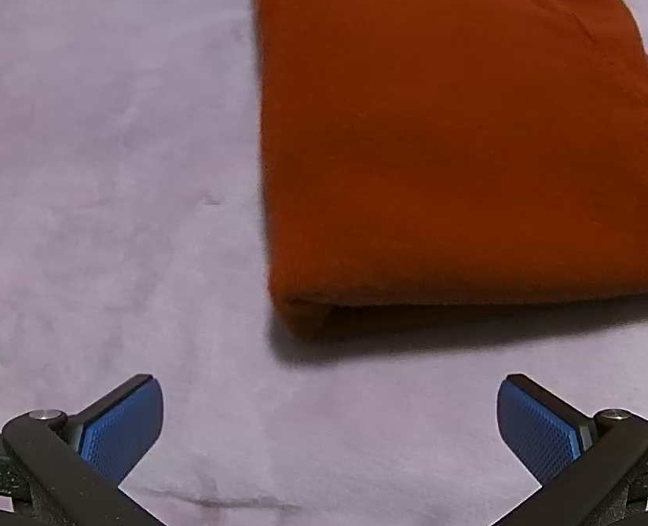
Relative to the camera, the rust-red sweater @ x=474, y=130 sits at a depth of 24.4 cm.
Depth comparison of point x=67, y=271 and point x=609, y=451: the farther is point x=67, y=271.
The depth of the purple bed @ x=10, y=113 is 32.9 cm.
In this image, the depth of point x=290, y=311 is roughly 23.4 cm.
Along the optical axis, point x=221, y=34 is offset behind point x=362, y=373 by 10.5 cm.
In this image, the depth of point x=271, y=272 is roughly 23.1 cm.
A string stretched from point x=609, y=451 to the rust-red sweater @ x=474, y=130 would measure 18.4 cm.
